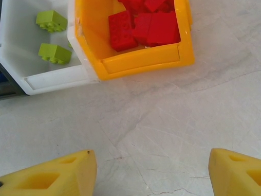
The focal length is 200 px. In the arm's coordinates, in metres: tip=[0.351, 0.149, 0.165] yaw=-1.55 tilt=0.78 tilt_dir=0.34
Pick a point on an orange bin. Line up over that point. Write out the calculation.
Orange bin: pixel (141, 65)
Spot straight below the gripper: (191, 147)
Error right in the picture ≈ -0.047 m
Error up in the picture ≈ 0.092 m
Picture right, in the arm's axes = (cos(yaw), sin(yaw)) = (cos(-1.55), sin(-1.55)) = (0.021, -1.000)
Picture up, in the arm's axes = (-sin(yaw), cos(yaw)) = (1.000, 0.021)
Move = error right × picture right + error up × picture up = -0.047 × (0.021, -1.000) + 0.092 × (1.000, 0.021) = (0.091, 0.049) m
Target = tip + move = (0.351, 0.149) + (0.091, 0.049) = (0.442, 0.198) m
Distance to move = √(0.091² + 0.049²) = 0.103 m
Lined up already (within 0.02 m)? 0.103 ≥ 0.02, so no
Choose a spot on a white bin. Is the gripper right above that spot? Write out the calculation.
White bin: pixel (48, 80)
Spot straight below the gripper: (191, 147)
Error right in the picture ≈ -0.178 m
Error up in the picture ≈ 0.087 m
Picture right, in the arm's axes = (cos(yaw), sin(yaw)) = (cos(-1.55), sin(-1.55)) = (0.021, -1.000)
Picture up, in the arm's axes = (-sin(yaw), cos(yaw)) = (1.000, 0.021)
Move = error right × picture right + error up × picture up = -0.178 × (0.021, -1.000) + 0.087 × (1.000, 0.021) = (0.083, 0.180) m
Target = tip + move = (0.351, 0.149) + (0.083, 0.180) = (0.434, 0.329) m
Distance to move = √(0.083² + 0.180²) = 0.198 m
Lined up (within 0.02 m)? 0.198 ≥ 0.02, so no
